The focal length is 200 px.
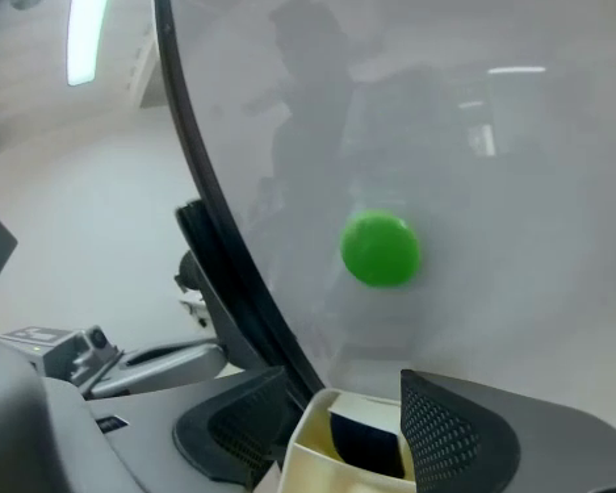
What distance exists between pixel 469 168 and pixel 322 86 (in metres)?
0.072

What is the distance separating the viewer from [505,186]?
54mm

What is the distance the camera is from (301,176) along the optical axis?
3.92 inches

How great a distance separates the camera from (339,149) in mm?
86

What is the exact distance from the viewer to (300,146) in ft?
0.310

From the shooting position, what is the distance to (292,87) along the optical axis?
0.281ft

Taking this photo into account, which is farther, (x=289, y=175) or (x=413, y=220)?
(x=289, y=175)

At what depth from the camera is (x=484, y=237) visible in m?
0.064

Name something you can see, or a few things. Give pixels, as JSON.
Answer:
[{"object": "eraser", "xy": [369, 442]}]

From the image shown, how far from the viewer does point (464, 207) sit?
0.065 metres

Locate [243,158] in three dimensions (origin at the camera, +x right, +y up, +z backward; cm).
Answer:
(-3.8, 5.1, -11.4)

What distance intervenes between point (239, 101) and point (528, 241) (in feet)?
0.528

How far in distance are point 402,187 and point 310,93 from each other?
0.061 meters

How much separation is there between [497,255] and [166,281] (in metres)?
2.664

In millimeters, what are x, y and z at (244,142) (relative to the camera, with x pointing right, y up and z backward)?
(-37, 60, -110)

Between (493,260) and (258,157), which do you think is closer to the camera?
(493,260)

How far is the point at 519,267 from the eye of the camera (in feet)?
0.186

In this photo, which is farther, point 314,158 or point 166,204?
point 166,204
